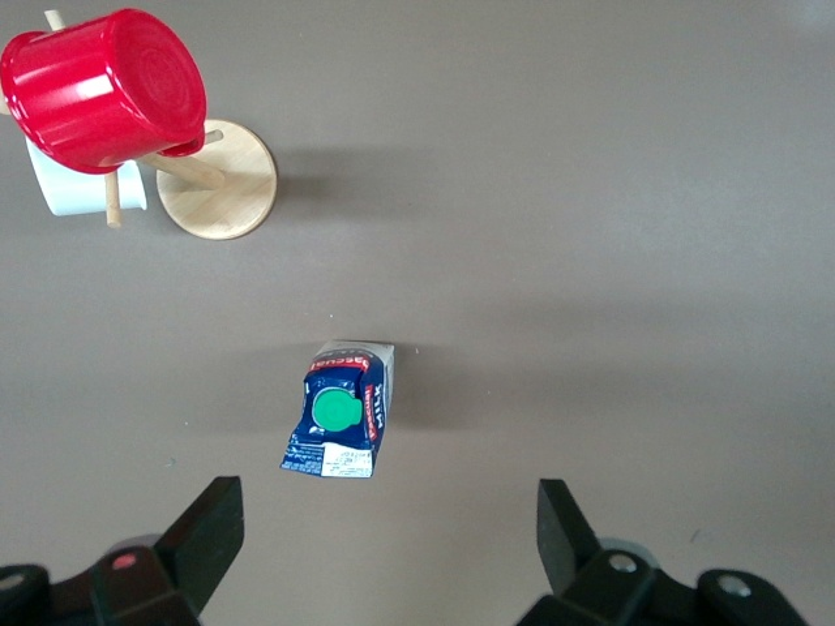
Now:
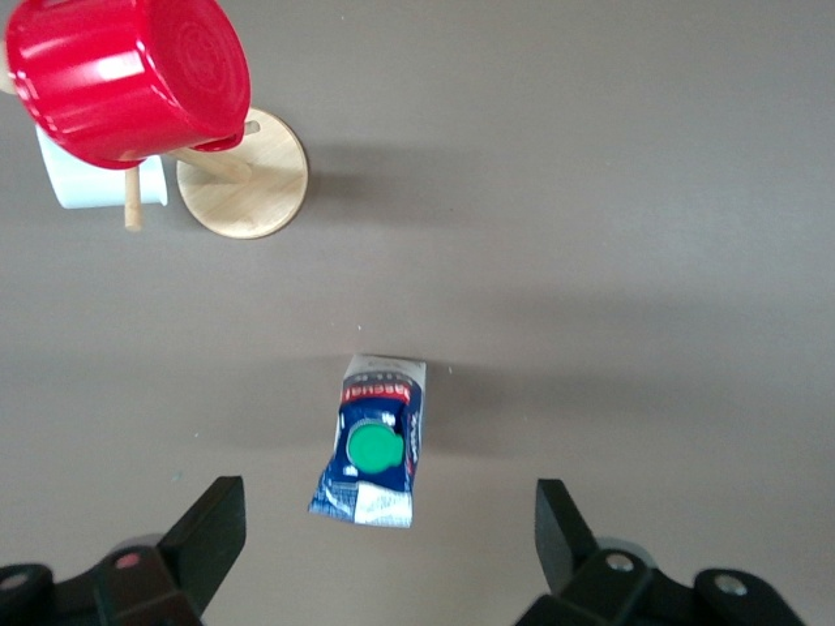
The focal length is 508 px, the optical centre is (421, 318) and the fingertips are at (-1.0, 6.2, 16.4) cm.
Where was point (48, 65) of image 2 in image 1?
[35, 90]
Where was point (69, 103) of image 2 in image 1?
[54, 120]
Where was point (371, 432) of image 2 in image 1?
[333, 397]
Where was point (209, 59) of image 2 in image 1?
[167, 78]
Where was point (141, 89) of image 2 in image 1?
[112, 105]
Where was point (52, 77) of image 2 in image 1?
[39, 99]
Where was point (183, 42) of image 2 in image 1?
[144, 65]
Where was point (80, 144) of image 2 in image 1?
[64, 153]
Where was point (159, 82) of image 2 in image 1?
[126, 99]
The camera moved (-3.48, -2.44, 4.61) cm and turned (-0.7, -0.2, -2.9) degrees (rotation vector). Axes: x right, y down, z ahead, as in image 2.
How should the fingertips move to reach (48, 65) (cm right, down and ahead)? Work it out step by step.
In image 1: (35, 90)
Lens distortion: small
Without the rotation = (35, 90) rotated by (0.7, 0.2, 2.9) degrees = (48, 64)
Parallax in y = 64 - 65 = -1 px, too small to triangulate
Depth ≈ 20.1 cm
Right of the camera ≈ -14.9 cm
Down from the camera ≈ -10.1 cm
Offset = (right, down, depth) - fingertips = (-14.9, -10.1, 20.1) - (-1.0, 6.2, 16.4) = (-13.9, -16.3, 3.7) cm
Between the fingers? no
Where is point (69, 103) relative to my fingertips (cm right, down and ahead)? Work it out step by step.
In image 1: (54, 120)
Lens distortion: small
Without the rotation = (54, 120) rotated by (0.7, 0.2, 2.9) degrees = (65, 95)
Parallax in y = 95 - 103 = -8 px, too small to triangulate
Depth ≈ 20.8 cm
Right of the camera ≈ -14.6 cm
Down from the camera ≈ -8.9 cm
Offset = (right, down, depth) - fingertips = (-14.6, -8.9, 20.8) - (-1.0, 6.2, 16.4) = (-13.6, -15.1, 4.4) cm
Between the fingers? no
